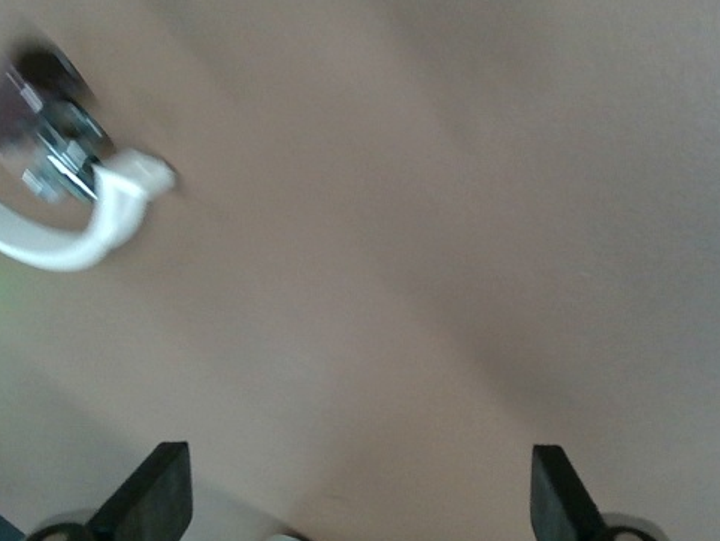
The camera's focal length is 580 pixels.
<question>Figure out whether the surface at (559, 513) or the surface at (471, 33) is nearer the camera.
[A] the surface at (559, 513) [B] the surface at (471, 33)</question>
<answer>A</answer>
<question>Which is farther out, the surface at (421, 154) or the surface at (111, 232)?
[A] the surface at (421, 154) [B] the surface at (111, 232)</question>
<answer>B</answer>
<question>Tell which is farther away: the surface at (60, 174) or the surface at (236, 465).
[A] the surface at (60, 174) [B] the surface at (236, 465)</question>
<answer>B</answer>
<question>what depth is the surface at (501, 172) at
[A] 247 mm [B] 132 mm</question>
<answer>A</answer>
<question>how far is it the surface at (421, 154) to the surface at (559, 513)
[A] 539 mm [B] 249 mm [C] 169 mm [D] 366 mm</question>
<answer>C</answer>
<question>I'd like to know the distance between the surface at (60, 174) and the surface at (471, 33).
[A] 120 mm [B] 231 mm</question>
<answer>B</answer>
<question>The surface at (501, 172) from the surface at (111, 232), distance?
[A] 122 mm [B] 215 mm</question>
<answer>B</answer>
